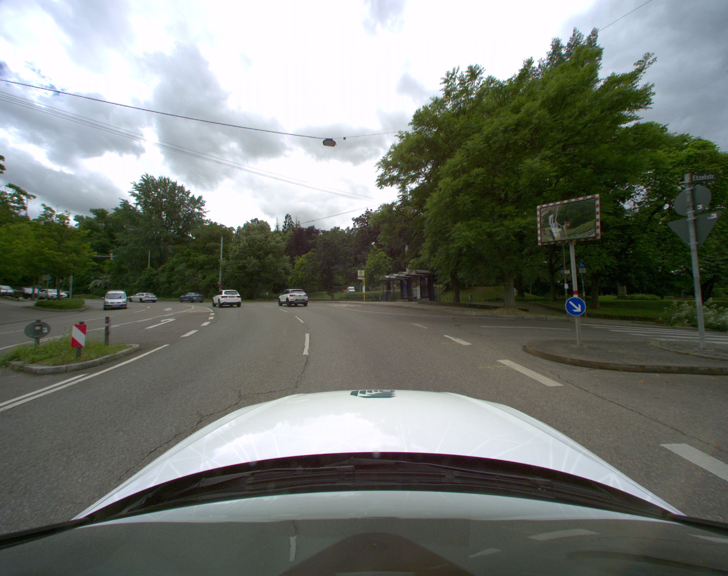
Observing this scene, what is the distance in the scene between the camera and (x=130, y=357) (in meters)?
6.72

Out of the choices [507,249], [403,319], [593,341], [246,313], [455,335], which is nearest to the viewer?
[593,341]

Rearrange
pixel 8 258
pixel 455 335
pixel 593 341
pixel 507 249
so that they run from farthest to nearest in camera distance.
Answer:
pixel 8 258, pixel 507 249, pixel 455 335, pixel 593 341

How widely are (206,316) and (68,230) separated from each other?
21.0 m

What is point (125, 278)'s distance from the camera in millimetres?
54853

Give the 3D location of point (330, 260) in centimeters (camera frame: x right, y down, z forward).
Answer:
(-538, -355, 3790)

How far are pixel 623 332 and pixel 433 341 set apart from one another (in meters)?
7.09

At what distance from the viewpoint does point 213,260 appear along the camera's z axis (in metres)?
55.8

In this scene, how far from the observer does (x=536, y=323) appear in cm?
1163

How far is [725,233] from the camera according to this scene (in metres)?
13.0

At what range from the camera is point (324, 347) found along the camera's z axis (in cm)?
732

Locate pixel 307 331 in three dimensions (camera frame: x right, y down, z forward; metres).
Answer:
(-2.28, 1.64, 10.03)

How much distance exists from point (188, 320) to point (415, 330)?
12705 millimetres

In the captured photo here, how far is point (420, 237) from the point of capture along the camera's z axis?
20.6 metres

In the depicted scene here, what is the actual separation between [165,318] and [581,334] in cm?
2034

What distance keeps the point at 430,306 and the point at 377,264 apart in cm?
1644

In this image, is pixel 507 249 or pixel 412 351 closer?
pixel 412 351

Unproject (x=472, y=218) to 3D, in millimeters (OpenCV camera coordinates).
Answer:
(4402, -2867, 11619)

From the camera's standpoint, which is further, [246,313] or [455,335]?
[246,313]

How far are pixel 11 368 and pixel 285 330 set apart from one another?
21.0 feet

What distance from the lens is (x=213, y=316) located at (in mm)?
16936

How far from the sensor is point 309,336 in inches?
355
